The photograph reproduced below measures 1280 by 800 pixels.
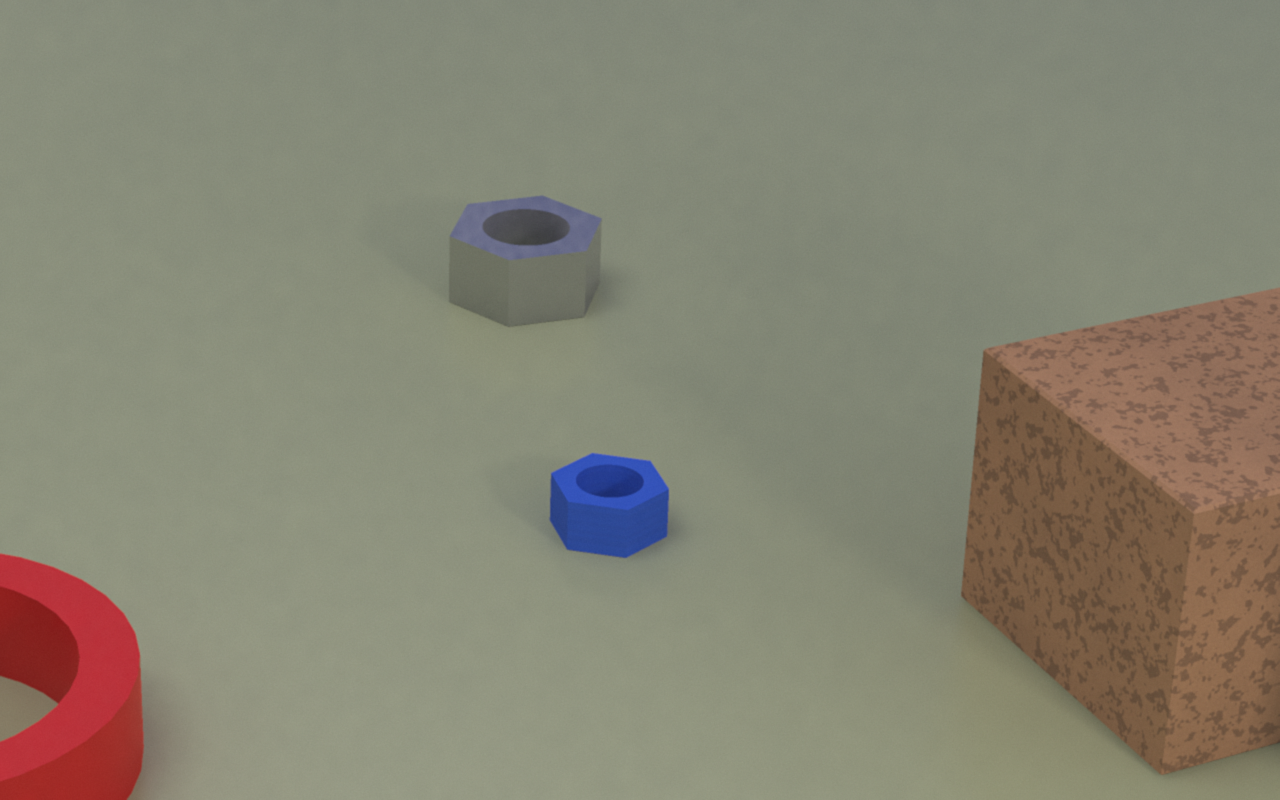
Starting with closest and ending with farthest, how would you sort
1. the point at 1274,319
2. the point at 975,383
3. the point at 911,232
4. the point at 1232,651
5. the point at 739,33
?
the point at 1232,651
the point at 1274,319
the point at 975,383
the point at 911,232
the point at 739,33

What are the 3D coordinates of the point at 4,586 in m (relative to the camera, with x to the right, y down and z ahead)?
(-0.141, 0.041, 0.750)

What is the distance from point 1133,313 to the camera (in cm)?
94.9

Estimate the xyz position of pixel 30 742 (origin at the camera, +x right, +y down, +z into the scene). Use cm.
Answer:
(-12.5, 7.0, 69.5)

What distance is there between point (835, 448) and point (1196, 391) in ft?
0.445

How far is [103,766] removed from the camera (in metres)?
0.705

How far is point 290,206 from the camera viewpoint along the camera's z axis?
993 mm

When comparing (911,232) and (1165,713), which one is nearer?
(1165,713)

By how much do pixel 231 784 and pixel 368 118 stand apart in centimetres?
36.9

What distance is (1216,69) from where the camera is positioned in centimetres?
111.5

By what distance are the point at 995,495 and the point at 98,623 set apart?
0.207 metres

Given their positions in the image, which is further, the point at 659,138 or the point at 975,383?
the point at 659,138

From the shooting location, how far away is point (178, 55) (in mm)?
1095

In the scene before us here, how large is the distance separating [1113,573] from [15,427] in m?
0.293

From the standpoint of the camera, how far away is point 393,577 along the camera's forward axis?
80.6 centimetres

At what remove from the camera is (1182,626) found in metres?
0.724

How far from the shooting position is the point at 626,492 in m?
0.833

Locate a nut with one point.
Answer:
(609, 505)
